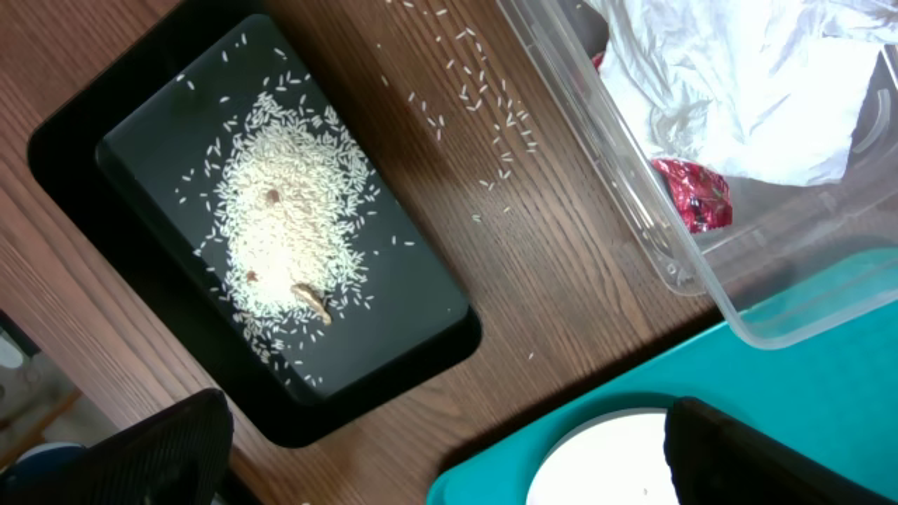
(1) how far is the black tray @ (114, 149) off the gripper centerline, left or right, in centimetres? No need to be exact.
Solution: left by 24
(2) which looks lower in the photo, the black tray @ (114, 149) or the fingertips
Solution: the fingertips
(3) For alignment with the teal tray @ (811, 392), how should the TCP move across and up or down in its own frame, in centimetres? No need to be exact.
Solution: right by 28, then down by 17
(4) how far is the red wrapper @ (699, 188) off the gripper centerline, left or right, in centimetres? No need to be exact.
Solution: right by 15
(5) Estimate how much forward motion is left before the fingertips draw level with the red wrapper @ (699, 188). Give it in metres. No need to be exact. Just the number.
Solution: 0.20
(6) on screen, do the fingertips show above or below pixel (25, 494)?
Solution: above
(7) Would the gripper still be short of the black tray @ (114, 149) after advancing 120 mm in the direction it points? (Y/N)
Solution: Y
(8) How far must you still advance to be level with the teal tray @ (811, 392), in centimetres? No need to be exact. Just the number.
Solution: 19
